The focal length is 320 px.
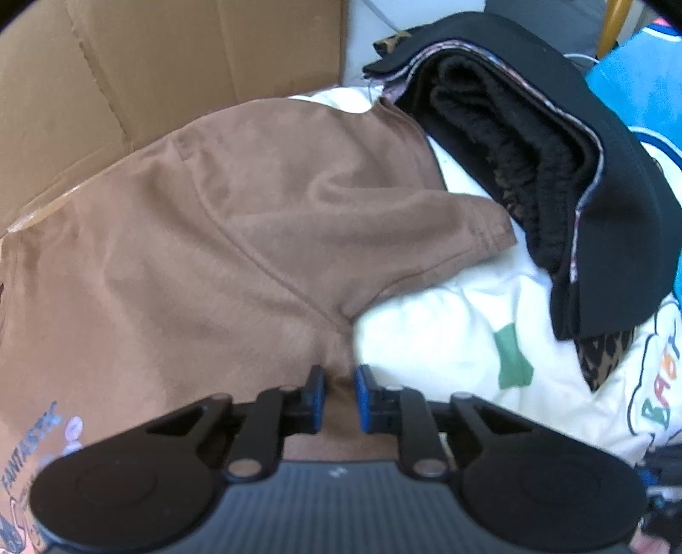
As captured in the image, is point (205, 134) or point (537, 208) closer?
point (537, 208)

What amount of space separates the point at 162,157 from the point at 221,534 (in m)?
0.238

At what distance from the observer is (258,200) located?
17.5cm

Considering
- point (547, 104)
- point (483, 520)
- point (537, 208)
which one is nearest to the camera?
point (483, 520)

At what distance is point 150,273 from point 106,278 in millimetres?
34

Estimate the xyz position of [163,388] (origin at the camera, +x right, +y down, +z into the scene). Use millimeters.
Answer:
(-85, 42, 133)

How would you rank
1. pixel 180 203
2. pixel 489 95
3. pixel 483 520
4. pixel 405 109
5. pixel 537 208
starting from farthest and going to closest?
pixel 405 109, pixel 180 203, pixel 537 208, pixel 489 95, pixel 483 520

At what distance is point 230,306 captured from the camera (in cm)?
15.6

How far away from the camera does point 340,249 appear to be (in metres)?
0.169

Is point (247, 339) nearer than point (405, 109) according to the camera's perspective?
Yes

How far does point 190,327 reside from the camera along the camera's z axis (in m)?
0.148

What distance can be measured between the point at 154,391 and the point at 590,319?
0.232 metres

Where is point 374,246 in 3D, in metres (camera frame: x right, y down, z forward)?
(0.019, -0.029, 0.171)

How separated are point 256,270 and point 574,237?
0.558 ft

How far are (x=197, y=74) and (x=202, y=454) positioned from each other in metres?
0.301

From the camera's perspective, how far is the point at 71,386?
12.8 cm

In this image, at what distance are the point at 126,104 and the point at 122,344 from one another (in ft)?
0.739

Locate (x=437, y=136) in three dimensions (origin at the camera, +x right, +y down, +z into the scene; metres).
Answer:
(0.072, -0.120, 0.202)

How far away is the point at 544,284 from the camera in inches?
6.89

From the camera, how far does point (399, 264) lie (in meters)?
0.170

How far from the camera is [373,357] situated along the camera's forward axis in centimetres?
16.0

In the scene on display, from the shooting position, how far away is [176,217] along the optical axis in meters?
0.168
